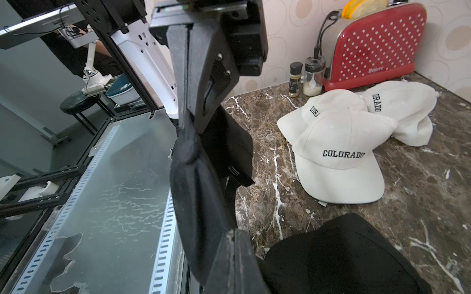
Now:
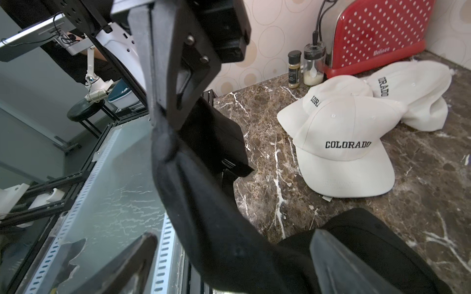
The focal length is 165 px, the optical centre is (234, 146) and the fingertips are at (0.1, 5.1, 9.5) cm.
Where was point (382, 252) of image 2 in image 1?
[373, 252]
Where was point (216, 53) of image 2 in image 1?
[236, 67]
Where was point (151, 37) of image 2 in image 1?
[187, 52]
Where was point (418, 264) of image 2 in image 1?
[403, 264]
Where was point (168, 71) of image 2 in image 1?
[199, 83]
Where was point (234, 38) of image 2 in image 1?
[254, 56]
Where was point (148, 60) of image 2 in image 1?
[182, 71]
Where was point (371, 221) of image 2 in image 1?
[363, 225]
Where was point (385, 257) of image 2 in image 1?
[375, 257]
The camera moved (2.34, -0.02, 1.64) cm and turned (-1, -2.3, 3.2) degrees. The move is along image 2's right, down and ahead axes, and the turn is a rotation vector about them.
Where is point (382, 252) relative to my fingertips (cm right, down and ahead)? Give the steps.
Match in image 1: (373, 252)
Lens distortion: small
With the camera's turn undone = (373, 252) rotated by (1, 2.3, -3.2) degrees = (389, 243)
Parallax in y = 243 - 252 = -9 px, too small to triangulate
Estimated depth ≈ 20.5 cm
Right of the camera ≈ 18.4 cm
Down from the camera ≈ 12.4 cm
From the fingertips = (right, down, depth) - fingertips = (18.4, 12.4, 20.5) - (0.1, 5.1, 9.5) = (18.3, 7.3, 11.0) cm
Between the fingers? no
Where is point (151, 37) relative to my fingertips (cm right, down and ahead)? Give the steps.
Match in image 1: (187, 52)
Lens distortion: small
With the camera's turn undone = (187, 52) rotated by (1, 2.3, -3.2) degrees = (188, 52)
Parallax in x = 188 - 151 = 37 px
Pixels from centre = 188 - 234 = -46 px
Depth = (focal length × move right - pixels from centre × move ahead) / parallax = (165 × 2.34 - (-46) × 1.64) / 37 = (386.1 - (-75.44)) / 37 = 461.54 / 37 = 12.5 cm
Right of the camera ≈ -6.3 cm
Down from the camera ≈ -7.7 cm
From the fingertips = (right, down, depth) - fingertips = (-6.3, -7.7, 12.5) - (0.1, 5.1, 9.5) = (-6.4, -12.8, 3.0) cm
Between the fingers? no
